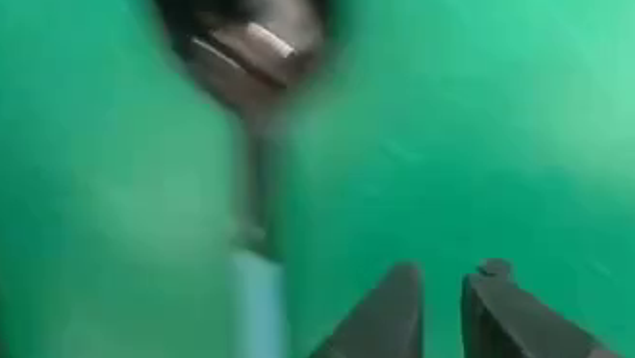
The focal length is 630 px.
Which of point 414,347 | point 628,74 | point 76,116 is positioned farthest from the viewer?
point 76,116

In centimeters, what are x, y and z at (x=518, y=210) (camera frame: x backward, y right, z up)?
(-13.4, 4.5, -0.7)

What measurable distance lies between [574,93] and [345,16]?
5.3 centimetres

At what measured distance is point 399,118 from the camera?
0.453ft

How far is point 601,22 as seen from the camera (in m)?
0.125

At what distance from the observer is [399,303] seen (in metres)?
0.086

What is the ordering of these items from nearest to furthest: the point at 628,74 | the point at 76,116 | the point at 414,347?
the point at 414,347, the point at 628,74, the point at 76,116

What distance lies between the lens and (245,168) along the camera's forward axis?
0.487 ft

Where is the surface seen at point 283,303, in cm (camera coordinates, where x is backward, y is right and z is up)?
(-15.1, -0.8, -3.0)

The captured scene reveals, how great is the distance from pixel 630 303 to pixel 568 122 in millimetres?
43

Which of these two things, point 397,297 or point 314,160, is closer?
point 397,297

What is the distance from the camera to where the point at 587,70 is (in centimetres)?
12.7

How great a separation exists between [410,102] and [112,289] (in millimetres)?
87

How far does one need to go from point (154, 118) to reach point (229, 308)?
1.93 inches

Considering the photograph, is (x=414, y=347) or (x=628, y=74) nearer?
(x=414, y=347)

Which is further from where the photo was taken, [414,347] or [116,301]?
[116,301]

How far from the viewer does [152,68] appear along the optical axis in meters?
0.151

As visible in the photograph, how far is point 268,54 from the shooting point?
0.415ft

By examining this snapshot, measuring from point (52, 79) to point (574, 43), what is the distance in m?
0.121

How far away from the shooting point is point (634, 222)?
129mm

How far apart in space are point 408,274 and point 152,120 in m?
0.082

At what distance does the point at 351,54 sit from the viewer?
0.456 feet

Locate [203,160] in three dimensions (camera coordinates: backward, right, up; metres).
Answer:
(-0.151, -0.027, 0.004)
